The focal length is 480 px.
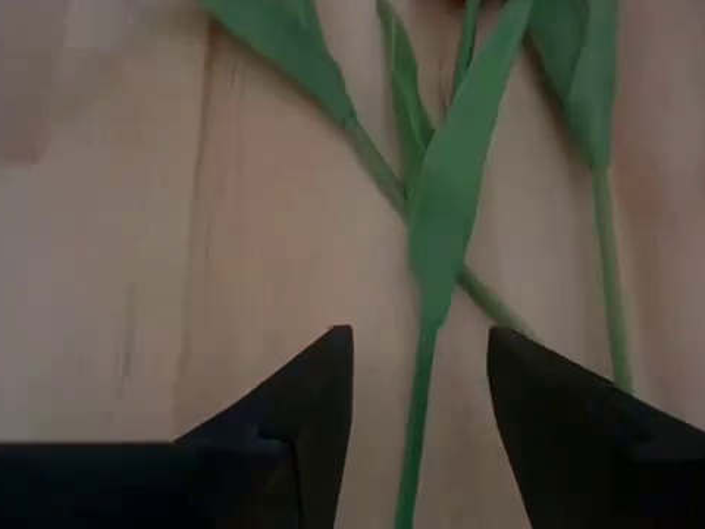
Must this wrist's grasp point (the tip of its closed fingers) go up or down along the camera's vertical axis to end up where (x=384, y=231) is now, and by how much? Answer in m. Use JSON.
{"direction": "up", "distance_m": 0.030}

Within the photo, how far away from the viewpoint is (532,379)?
79mm

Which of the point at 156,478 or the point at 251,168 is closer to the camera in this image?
the point at 156,478

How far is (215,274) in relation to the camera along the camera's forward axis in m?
0.147

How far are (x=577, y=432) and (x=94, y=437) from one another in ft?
0.411

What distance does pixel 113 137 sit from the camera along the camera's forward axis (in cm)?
16.0

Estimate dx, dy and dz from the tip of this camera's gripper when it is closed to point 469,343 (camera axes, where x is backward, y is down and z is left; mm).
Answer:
(-32, 4, -18)

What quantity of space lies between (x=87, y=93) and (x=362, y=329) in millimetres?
122

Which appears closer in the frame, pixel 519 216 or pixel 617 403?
pixel 617 403

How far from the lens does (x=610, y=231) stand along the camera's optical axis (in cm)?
14.9

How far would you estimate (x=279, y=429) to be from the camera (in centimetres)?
6.2

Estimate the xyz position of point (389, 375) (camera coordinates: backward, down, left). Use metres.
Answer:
(-0.138, 0.032, -0.011)

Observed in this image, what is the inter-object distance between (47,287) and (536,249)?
0.150 meters

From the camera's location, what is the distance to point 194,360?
0.139m

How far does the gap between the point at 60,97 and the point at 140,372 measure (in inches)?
3.84

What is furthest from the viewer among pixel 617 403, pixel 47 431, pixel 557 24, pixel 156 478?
pixel 557 24

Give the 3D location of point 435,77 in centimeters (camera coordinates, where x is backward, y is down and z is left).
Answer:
(-16.6, -6.6, -2.9)

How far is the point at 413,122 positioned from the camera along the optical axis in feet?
0.515

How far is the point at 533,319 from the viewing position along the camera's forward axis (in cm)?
14.3

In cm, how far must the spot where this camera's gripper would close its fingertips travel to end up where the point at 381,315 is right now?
3.6

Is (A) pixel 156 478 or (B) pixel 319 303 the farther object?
(B) pixel 319 303

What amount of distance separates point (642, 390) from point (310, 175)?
12.3 cm

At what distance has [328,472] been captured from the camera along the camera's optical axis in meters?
0.079

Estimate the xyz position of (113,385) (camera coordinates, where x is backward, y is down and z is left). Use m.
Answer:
(-0.138, 0.034, 0.067)

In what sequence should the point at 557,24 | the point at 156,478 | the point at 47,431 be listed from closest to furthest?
the point at 156,478, the point at 47,431, the point at 557,24

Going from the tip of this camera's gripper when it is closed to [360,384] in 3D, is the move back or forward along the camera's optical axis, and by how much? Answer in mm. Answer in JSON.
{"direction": "forward", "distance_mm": 29}
